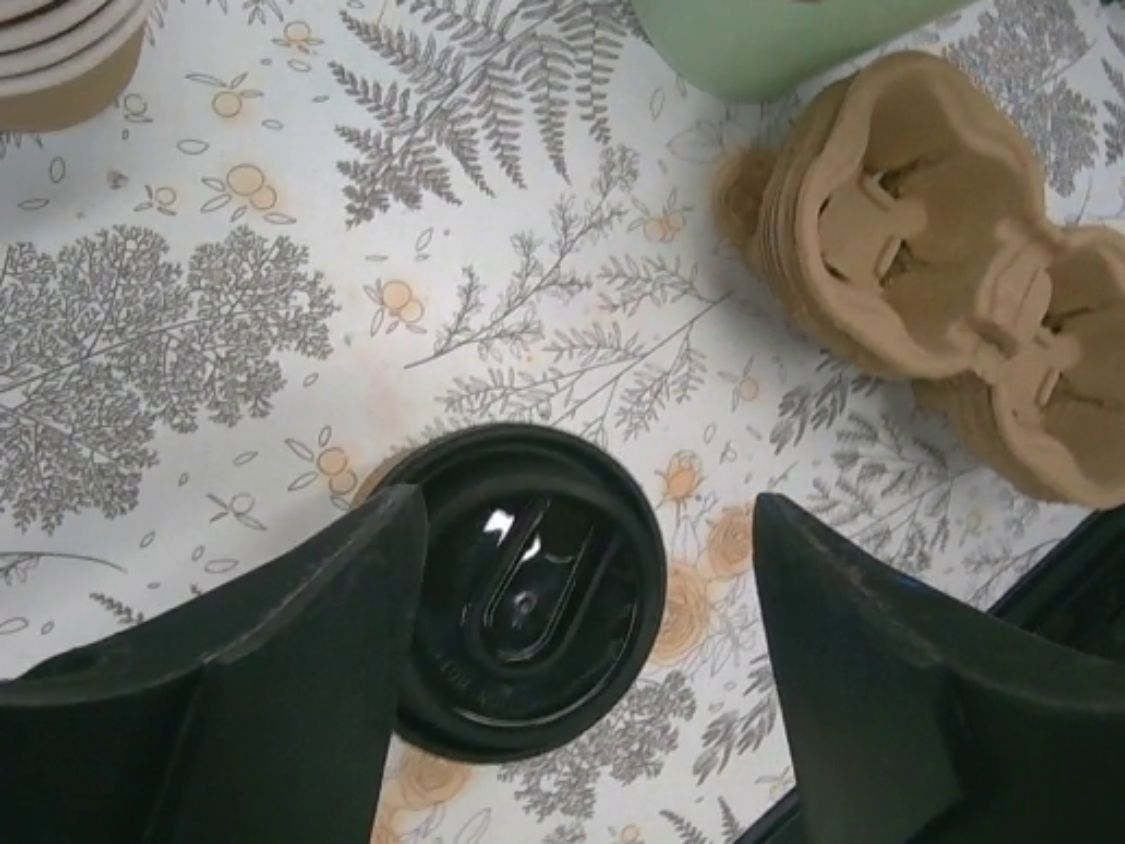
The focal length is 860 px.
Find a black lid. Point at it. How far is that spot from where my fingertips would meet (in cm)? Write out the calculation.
Where the fingertips would meet: at (585, 510), depth ≈ 14.9 cm
Black lid: at (539, 611), depth ≈ 21.2 cm
Forward = object depth − fingertip depth = 21.2 − 14.9 = 6.3 cm
Right of the fingertips ≈ -1.2 cm
Down from the fingertips ≈ 3.3 cm
Distance = √(forward² + right² + down²) = √(6.3² + (-1.2)² + 3.3²) = 7.2 cm
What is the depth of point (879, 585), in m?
0.10
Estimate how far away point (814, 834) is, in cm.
11.1
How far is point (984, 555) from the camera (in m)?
0.42
